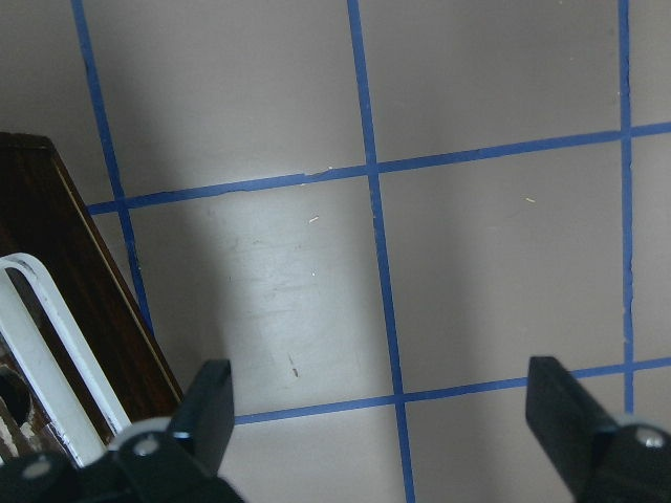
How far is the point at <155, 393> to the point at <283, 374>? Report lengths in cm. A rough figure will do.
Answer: 12 cm
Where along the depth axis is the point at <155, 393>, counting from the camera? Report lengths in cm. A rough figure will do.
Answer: 45 cm
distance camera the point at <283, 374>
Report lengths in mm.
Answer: 493 mm
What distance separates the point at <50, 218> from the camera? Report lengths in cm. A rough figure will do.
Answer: 40 cm
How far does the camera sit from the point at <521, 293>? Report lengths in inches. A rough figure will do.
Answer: 19 in
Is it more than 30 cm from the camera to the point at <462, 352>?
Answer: yes
